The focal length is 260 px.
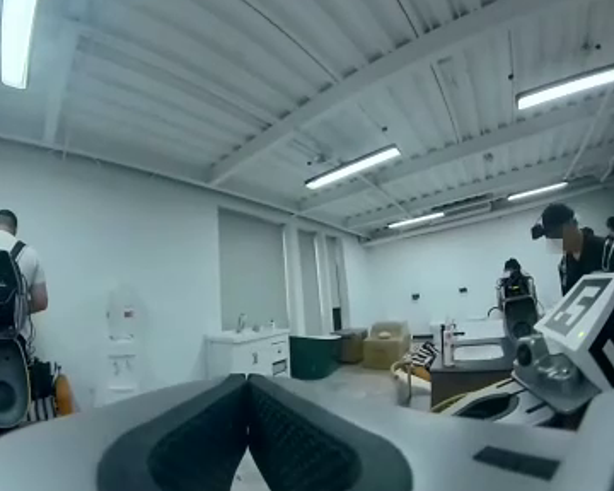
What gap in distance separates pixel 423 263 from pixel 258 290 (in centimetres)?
366.7

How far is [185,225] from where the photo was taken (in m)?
2.83

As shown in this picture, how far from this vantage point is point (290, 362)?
3.57 metres

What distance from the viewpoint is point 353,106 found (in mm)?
2391

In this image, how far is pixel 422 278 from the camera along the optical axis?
5436 mm

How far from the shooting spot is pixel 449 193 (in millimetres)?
4754

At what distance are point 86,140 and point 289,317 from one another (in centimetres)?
365.5

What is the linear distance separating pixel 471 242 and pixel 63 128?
265.20 inches

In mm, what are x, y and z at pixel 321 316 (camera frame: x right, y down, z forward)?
(283, 1275, 4633)

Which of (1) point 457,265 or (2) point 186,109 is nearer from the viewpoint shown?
(2) point 186,109

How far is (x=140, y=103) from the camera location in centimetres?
178.2

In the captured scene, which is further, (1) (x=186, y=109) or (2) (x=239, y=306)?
(2) (x=239, y=306)

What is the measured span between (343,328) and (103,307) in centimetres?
410.6

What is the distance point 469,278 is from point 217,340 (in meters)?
4.94

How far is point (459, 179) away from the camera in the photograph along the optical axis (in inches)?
171.56

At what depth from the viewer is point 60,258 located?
1663 mm

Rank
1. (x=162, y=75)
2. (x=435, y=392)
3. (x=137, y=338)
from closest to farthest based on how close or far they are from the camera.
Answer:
(x=435, y=392)
(x=162, y=75)
(x=137, y=338)

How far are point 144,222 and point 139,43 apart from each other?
178.9cm

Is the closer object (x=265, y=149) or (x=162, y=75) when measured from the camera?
(x=162, y=75)

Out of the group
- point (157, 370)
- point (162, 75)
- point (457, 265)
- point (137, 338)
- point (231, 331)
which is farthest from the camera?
point (457, 265)

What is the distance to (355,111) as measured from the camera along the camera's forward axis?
8.066 ft

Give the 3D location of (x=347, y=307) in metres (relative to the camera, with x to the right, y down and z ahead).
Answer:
(0.773, 1.168, 4.885)

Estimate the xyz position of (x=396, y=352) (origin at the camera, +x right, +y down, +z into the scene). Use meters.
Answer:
(1.410, 1.610, 3.835)
